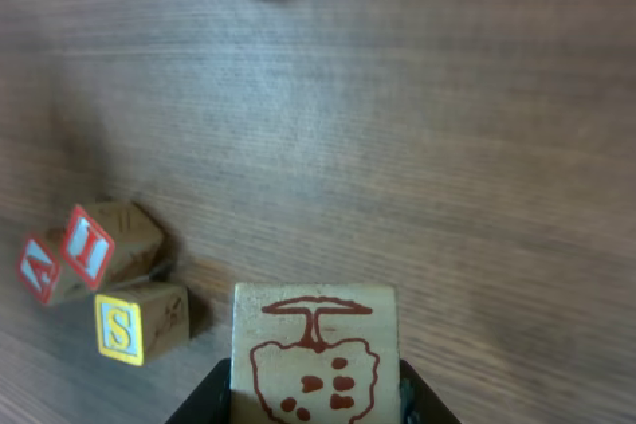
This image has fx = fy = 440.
Could a parallel gripper set to 3 centimetres close around the red-lettered cube seen at <113, 238>? (Y/N) -> N.
Q: distance between the red-lettered cube seen at <113, 238> and the red drawing seen at <354, 381>? -> 15.0 centimetres.
Is the red-lettered cube seen at <113, 238> nearer to the camera than the red drawing seen at <354, 381>, or the other way round? -> The red drawing.
